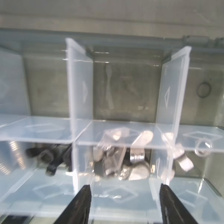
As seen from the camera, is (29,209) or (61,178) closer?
(29,209)

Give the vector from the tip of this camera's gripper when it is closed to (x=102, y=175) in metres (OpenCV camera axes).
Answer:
(-0.019, 0.011, 0.050)

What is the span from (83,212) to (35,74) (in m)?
0.132

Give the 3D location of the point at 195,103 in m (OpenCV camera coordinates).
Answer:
(0.092, -0.008, 0.128)

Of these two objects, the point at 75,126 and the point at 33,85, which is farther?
the point at 33,85

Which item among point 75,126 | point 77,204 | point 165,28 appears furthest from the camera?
point 165,28

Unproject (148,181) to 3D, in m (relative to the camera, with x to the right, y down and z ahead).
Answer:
(0.043, 0.075, 0.137)

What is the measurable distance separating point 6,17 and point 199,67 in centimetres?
19.2

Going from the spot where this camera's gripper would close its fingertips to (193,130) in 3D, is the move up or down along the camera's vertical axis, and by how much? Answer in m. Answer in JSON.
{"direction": "up", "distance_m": 0.039}

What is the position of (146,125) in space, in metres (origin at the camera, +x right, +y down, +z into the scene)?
(0.038, 0.014, 0.132)

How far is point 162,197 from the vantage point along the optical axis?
0.256 feet

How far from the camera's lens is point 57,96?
14.5 centimetres

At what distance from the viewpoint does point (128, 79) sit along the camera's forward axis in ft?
0.436

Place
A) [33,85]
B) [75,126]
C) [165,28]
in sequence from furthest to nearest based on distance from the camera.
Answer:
1. [33,85]
2. [165,28]
3. [75,126]

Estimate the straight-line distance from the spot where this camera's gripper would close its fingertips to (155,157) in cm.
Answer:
5.2

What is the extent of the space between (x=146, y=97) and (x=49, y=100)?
105 mm

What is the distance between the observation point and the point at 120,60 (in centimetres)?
12.9

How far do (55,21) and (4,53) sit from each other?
0.059 meters

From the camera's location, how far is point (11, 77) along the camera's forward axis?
0.481 feet

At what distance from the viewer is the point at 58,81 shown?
0.142 m

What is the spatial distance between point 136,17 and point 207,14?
67 millimetres

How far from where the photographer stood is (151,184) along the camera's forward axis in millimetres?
131

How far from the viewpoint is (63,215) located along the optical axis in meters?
0.065

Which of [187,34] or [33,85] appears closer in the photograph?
[187,34]

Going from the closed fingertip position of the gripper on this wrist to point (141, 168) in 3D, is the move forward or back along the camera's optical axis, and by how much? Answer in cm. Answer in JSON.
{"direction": "forward", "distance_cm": 4.4}

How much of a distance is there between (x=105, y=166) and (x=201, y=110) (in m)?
0.121

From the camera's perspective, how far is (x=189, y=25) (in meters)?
0.118
